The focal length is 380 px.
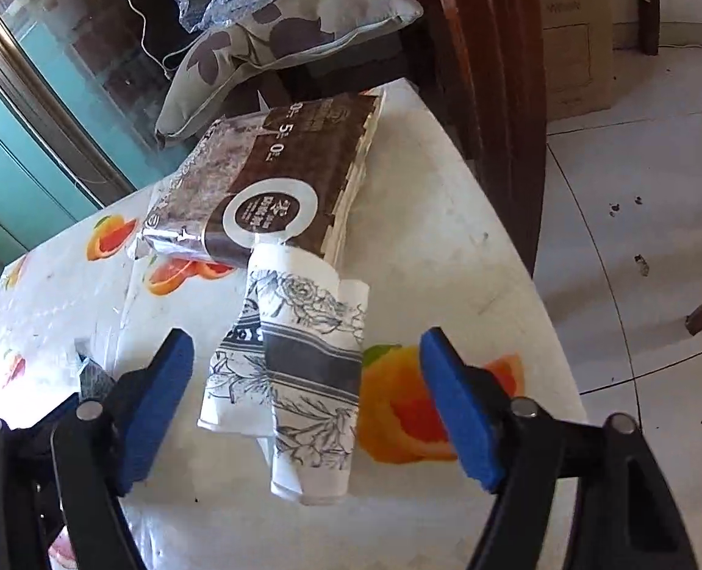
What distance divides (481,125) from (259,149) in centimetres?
16.0

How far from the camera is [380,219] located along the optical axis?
0.198 metres

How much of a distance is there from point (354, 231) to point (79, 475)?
0.170 m

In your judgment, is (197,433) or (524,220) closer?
(197,433)

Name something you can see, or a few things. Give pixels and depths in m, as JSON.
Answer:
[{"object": "brown tissue pack", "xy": [273, 183], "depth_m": 0.193}, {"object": "cup", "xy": [304, 378], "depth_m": 0.118}]

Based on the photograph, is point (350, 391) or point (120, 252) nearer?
point (350, 391)

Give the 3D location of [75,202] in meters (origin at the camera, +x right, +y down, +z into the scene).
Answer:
(-0.748, -0.207, 0.807)

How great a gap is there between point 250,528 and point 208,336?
0.104m

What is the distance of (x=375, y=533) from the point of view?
0.118 metres

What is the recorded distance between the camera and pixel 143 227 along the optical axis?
21.3 centimetres

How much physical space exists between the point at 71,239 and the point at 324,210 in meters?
0.299

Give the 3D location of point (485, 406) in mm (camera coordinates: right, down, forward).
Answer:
(32, 29, 82)

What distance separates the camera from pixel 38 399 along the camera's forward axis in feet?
0.664

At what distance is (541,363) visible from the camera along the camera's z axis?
0.134 m

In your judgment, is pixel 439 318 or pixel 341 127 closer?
pixel 439 318

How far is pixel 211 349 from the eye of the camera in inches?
7.29

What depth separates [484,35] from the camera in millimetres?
186

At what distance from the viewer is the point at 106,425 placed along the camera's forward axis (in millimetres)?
66
